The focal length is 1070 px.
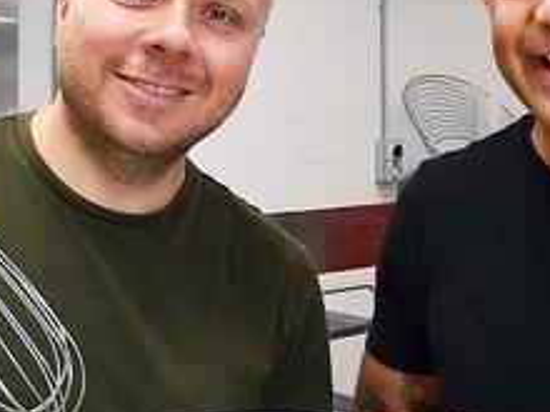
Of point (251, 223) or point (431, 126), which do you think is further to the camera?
point (431, 126)

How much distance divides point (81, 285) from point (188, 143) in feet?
0.63

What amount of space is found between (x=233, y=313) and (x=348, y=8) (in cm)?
392

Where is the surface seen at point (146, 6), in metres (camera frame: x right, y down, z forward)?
(-0.13, -0.20, 1.11)

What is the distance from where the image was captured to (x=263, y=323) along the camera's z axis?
4.03 feet

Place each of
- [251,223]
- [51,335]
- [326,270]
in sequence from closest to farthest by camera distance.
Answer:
[51,335], [251,223], [326,270]

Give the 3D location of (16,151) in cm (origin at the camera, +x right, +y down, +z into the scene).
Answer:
(-29, -6, 125)

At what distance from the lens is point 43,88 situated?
3283 mm

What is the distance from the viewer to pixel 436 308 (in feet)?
4.16

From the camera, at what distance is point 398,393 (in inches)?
54.0

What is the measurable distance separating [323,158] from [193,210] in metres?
3.61

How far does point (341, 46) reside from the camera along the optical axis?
16.2 feet

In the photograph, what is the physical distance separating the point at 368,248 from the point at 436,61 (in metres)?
1.12

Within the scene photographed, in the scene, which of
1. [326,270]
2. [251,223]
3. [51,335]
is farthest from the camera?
[326,270]

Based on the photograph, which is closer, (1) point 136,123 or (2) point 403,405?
(1) point 136,123

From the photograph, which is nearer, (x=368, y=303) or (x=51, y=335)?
(x=51, y=335)

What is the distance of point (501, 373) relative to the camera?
121cm

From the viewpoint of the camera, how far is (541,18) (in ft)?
3.54

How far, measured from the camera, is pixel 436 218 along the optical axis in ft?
4.31

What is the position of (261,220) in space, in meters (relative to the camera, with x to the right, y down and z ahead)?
(-0.02, 0.02, 1.32)

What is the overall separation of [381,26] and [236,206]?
3.95 metres

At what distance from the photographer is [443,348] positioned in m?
1.26

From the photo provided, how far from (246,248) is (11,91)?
171cm
